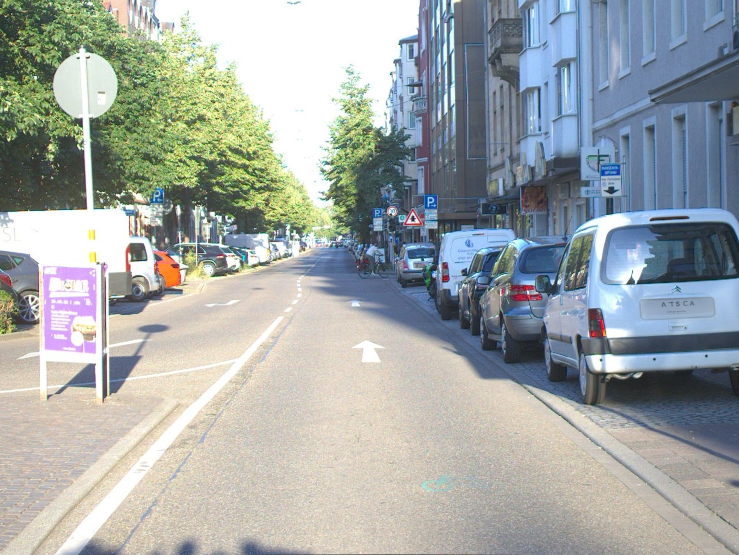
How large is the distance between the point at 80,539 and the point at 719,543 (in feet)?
11.1

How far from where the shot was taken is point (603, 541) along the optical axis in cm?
844

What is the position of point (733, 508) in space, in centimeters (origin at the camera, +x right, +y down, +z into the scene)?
(216, 136, 941)

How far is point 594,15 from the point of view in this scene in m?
41.8

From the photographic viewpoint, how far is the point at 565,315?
55.8 ft

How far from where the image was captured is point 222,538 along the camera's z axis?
838 centimetres

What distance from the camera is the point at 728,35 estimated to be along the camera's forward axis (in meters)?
27.8

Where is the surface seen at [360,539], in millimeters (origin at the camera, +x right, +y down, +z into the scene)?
(-49, 1382, 8441)

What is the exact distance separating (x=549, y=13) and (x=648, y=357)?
3752cm

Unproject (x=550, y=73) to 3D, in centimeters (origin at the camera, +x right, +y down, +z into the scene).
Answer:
(579, -646, 5040)

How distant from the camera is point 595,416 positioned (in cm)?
1443

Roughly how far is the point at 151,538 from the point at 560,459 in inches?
163

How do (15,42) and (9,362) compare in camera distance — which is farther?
(15,42)

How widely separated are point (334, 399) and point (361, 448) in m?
3.86

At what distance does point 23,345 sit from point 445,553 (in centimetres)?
1728

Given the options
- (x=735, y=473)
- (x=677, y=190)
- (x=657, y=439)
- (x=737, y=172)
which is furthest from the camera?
(x=677, y=190)

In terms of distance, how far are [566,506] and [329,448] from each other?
299 centimetres

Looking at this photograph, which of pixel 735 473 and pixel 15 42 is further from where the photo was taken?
pixel 15 42

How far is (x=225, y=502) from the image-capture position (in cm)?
948

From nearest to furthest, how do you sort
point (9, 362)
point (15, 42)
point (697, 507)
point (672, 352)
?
point (697, 507), point (672, 352), point (9, 362), point (15, 42)

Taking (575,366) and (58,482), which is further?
(575,366)

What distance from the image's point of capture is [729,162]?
28213mm

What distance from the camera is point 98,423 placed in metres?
13.1
